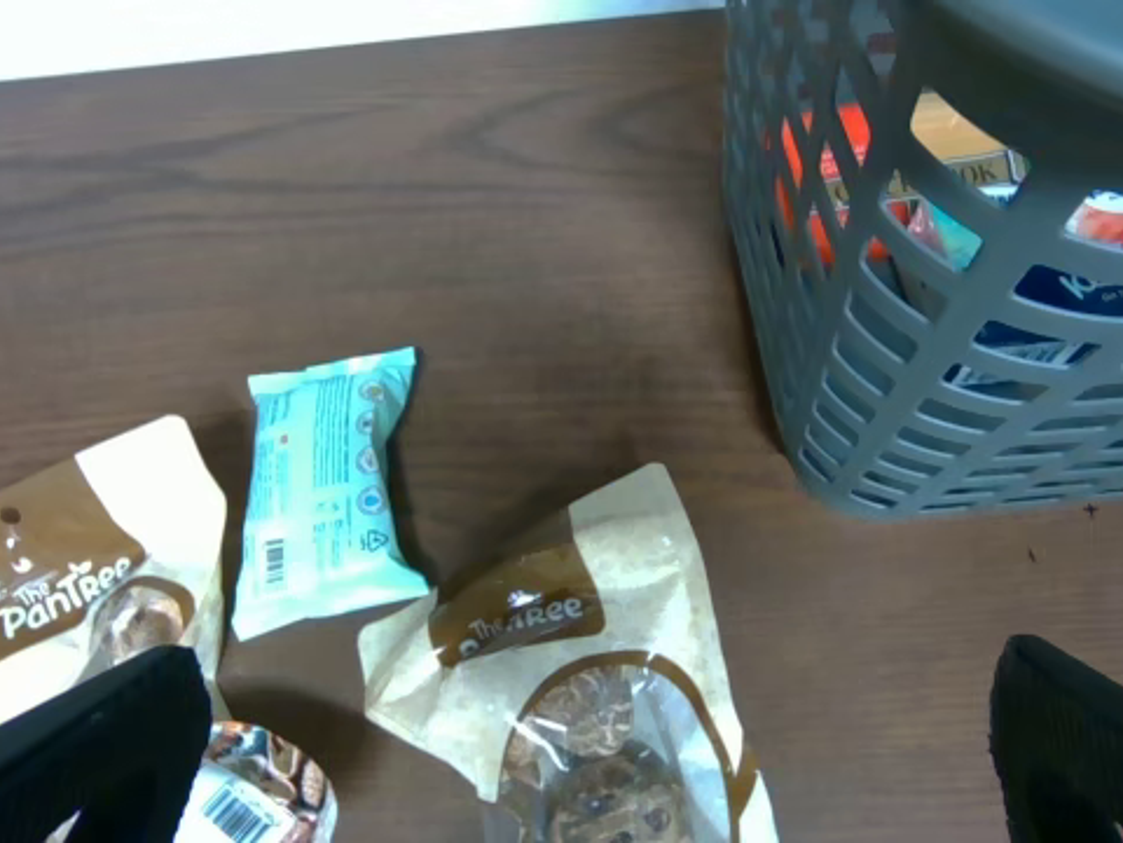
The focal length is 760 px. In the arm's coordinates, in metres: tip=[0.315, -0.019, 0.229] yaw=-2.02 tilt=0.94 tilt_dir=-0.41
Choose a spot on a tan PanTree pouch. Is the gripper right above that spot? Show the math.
Tan PanTree pouch: at (546, 670)
Going straight down, the gripper lands at: (585, 774)
Error right in the picture ≈ -0.014 m
Error up in the picture ≈ 0.034 m
Picture right, in the arm's axes = (cos(yaw), sin(yaw)) = (cos(-2.02), sin(-2.02)) = (-0.434, -0.901)
Picture up, in the arm's axes = (-sin(yaw), cos(yaw)) = (0.901, -0.434)
Move = error right * picture right + error up * picture up = -0.014 * (-0.434, -0.901) + 0.034 * (0.901, -0.434) = (0.037, -0.002) m
Target = tip + move = (0.315, -0.019) + (0.037, -0.002) = (0.352, -0.021) m
Distance to move = sqrt(0.037^2 + (-0.002)^2) = 0.037 m
Lined up (within 0.02 m)? 0.037 >= 0.02, so no
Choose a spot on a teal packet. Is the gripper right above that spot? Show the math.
Teal packet: at (328, 570)
Going straight down, the gripper lands at: (585, 774)
Error right in the picture ≈ -0.109 m
Error up in the picture ≈ 0.079 m
Picture right, in the arm's axes = (cos(yaw), sin(yaw)) = (cos(-2.02), sin(-2.02)) = (-0.434, -0.901)
Picture up, in the arm's axes = (-sin(yaw), cos(yaw)) = (0.901, -0.434)
Move = error right * picture right + error up * picture up = -0.109 * (-0.434, -0.901) + 0.079 * (0.901, -0.434) = (0.118, 0.064) m
Target = tip + move = (0.315, -0.019) + (0.118, 0.064) = (0.433, 0.045) m
Distance to move = sqrt(0.118^2 + 0.064^2) = 0.134 m
Lined up (within 0.02 m)? 0.134 >= 0.02, so no
